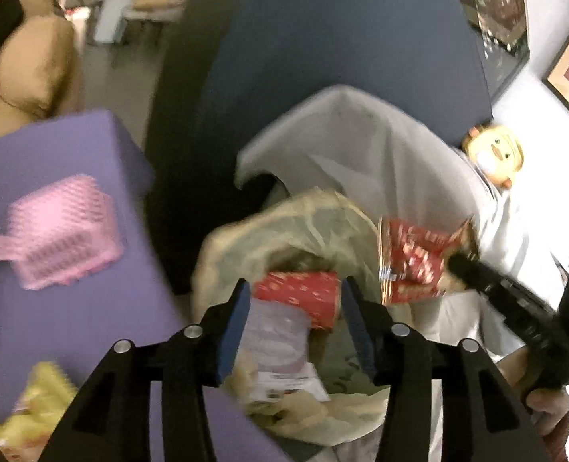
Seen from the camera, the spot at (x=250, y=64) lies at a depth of 22.3cm.
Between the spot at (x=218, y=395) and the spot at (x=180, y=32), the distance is 62.6cm.
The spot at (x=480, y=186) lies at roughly 35.9cm from the camera.
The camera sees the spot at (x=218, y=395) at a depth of 12.0cm.
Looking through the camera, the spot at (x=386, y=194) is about 25.1cm away.
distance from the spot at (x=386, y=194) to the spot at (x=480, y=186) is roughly 29.4cm
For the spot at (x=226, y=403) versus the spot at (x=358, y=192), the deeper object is the spot at (x=358, y=192).
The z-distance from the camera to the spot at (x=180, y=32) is 37.3cm.
